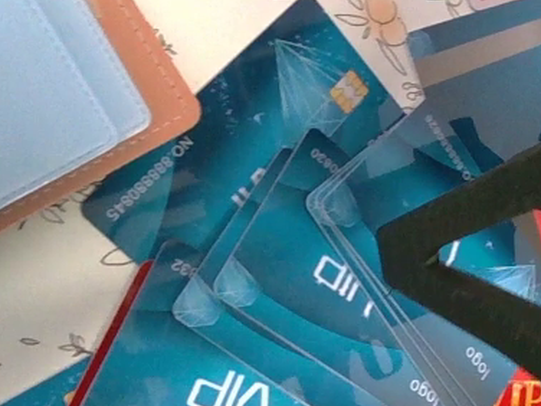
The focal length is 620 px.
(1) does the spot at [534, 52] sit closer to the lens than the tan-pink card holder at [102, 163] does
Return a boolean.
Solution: False
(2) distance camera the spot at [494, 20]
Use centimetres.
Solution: Roughly 20.3 centimetres.
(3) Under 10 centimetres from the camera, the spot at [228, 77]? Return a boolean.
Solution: False
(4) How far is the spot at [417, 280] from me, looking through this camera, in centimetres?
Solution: The spot at [417, 280] sits about 13.9 centimetres away.
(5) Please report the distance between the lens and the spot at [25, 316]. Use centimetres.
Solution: 14.3 centimetres, roughly.
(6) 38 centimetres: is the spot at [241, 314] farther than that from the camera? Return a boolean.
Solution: False
